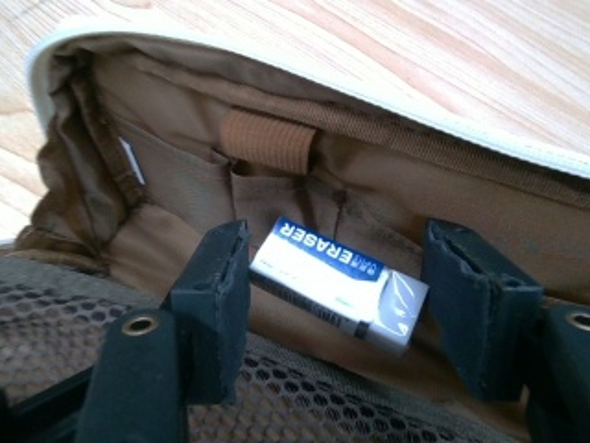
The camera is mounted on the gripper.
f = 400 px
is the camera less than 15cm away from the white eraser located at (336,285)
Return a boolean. True
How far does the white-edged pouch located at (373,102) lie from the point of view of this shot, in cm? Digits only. 8.3
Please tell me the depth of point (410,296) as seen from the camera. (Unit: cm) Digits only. 8.3
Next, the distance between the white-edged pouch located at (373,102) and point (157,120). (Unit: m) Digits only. 0.071
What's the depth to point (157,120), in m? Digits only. 0.123
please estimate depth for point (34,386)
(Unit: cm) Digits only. 10.1
